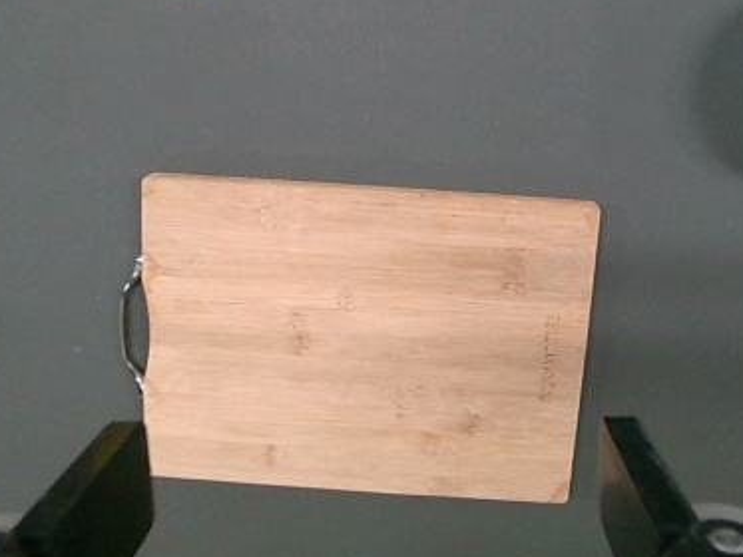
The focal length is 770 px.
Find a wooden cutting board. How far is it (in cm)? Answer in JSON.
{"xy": [355, 337], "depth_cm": 57.9}
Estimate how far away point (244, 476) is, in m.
0.601
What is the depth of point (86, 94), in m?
0.559
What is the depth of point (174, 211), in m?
0.563
